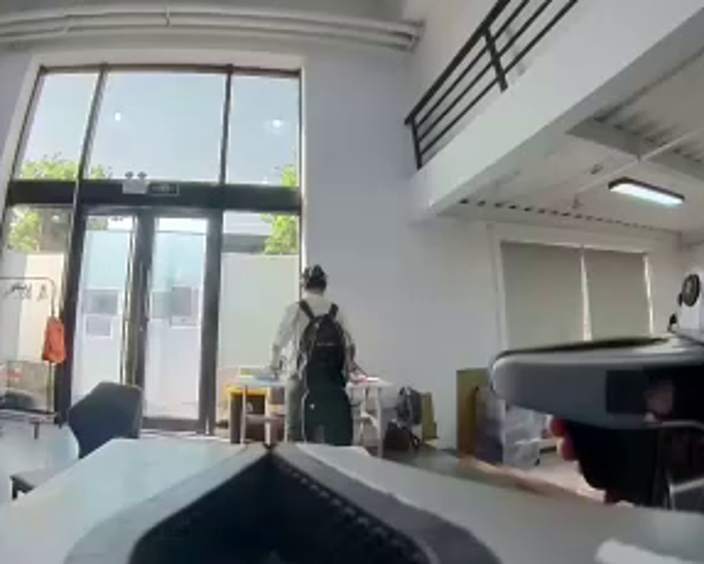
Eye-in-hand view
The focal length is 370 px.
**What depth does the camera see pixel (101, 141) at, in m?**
roughly 3.55 metres

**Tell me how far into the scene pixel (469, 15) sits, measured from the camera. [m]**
roughly 3.30 metres

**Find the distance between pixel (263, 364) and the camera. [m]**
roughly 3.83 metres

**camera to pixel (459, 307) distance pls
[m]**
roughly 4.48 metres

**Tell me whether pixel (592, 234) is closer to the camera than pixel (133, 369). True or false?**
false

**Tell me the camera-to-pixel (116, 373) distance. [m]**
roughly 3.31 metres

